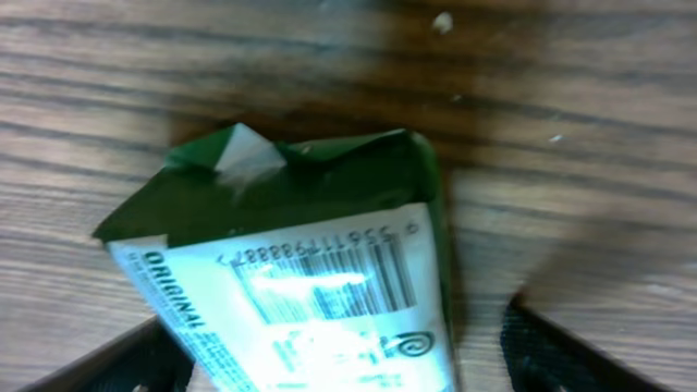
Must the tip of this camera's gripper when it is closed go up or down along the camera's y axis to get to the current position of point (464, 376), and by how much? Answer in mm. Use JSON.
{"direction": "down", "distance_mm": 28}

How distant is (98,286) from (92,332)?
0.038 m

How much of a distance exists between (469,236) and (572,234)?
0.070ft

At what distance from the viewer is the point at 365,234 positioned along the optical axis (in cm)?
5.0

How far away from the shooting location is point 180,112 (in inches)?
2.72

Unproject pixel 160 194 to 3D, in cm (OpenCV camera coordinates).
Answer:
(-3.3, 0.0, 6.3)

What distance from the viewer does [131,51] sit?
6.2cm

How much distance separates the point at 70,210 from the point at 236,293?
6.6 centimetres

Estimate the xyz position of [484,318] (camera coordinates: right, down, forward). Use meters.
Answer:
(0.039, 0.035, 0.099)

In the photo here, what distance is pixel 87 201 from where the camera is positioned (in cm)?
8.9

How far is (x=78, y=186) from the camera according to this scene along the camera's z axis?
86 millimetres

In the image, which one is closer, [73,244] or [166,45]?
[166,45]

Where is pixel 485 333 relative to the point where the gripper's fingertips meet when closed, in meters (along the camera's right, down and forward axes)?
(0.042, 0.006, 0.009)

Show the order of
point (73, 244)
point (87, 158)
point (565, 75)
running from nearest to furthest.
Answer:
point (565, 75) → point (87, 158) → point (73, 244)

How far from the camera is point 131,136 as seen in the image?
0.074m

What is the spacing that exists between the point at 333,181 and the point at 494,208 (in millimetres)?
38

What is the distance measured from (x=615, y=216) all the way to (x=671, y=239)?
0.046 ft

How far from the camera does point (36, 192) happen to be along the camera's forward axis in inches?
3.50

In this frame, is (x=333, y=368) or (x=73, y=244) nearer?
(x=333, y=368)

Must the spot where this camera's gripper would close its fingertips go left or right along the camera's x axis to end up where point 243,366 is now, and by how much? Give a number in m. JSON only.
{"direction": "left", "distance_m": 0.020}

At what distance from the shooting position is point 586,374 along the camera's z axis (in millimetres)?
60

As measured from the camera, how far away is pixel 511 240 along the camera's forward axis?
80 mm

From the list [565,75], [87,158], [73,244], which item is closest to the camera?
[565,75]

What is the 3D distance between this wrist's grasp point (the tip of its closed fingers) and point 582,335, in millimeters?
67

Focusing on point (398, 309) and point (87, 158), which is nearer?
point (398, 309)

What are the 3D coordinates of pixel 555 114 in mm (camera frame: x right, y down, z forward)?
(36, -14, 60)
